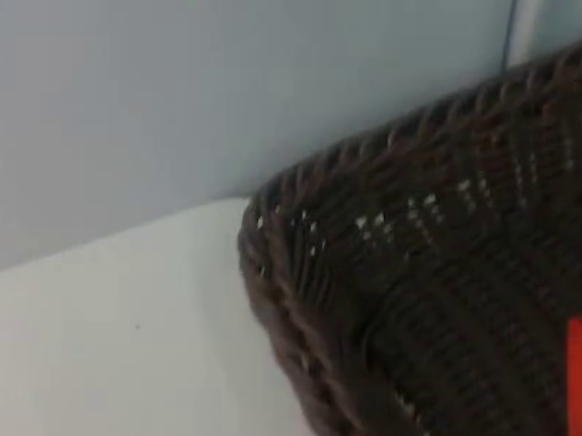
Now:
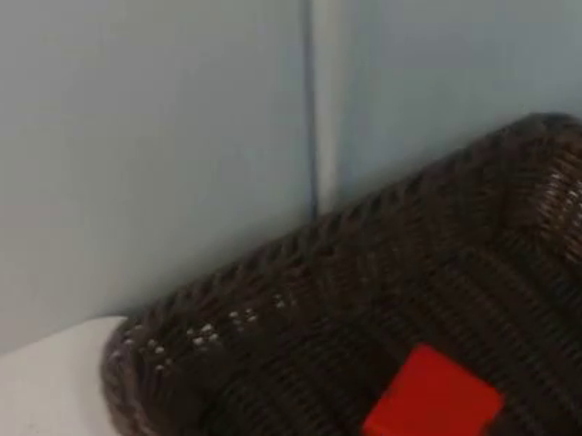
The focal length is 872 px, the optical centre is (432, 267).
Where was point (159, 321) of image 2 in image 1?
[316, 183]
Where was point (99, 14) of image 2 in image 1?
out of view
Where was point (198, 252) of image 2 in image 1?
[351, 125]
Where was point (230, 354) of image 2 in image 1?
[395, 249]
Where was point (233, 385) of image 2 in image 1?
[396, 293]
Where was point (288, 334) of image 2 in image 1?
[469, 230]
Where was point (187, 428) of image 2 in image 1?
[342, 338]
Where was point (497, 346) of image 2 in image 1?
out of view
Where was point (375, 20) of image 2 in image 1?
out of view
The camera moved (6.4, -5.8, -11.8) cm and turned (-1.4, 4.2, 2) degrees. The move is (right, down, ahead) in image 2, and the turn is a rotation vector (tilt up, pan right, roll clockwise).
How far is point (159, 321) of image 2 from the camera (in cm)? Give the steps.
Match in image 1: (316, 183)
Lens distortion: small
Corrected for the turn = (316, 183) rotated by (1.4, -4.2, -2) degrees = (247, 166)
Shift in y = 166 − 321 = -155 px
Pixels from centre = 166 − 267 = -101 px
Depth = (focal length × move down − pixels from centre × move ahead) ÷ shift = (872 × (-5.8) − (-101) × (-11.8)) ÷ (-155) = (-5057.6 − 1191.8) ÷ (-155) = -6249.4 ÷ (-155) = 40.3 cm
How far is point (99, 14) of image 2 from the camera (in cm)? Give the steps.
Match in image 1: out of view, so can't triangulate
Estimated depth ≈ 31.0 cm
